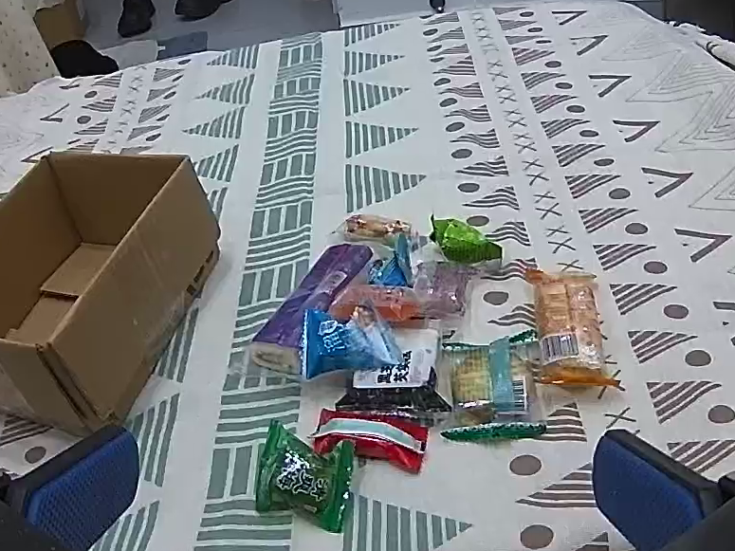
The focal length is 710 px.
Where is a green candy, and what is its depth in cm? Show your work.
Position in the image: (308, 483)
Endpoints: (259, 464), (350, 489)
Size in pixels = sqrt((350 - 259)**2 + (489 - 464)**2) = 94 px
Physical size ~ 5.3 cm
Distance from the camera = focal length * physical size / size in pixels = 710 * 5.3 / 94 = 40.0 cm
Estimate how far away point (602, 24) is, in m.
0.759
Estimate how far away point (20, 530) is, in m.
0.073
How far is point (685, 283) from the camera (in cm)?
46.6
